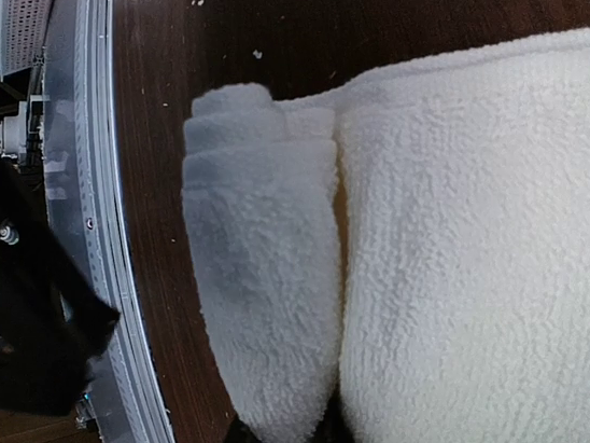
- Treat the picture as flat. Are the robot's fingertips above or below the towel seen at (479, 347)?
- below
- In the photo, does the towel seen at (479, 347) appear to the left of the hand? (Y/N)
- N
